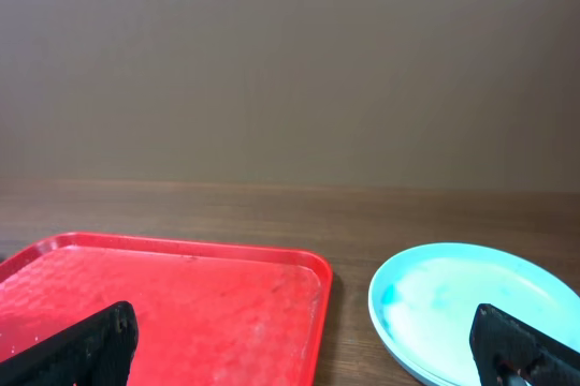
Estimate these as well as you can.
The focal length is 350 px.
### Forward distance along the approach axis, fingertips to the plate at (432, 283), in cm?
22.4

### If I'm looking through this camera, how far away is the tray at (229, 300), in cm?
37.1

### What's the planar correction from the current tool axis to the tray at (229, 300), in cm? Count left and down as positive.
8.1, 18.9

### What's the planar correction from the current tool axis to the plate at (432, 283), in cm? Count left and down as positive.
-13.5, 17.1

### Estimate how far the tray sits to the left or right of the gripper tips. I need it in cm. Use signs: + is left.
8.1

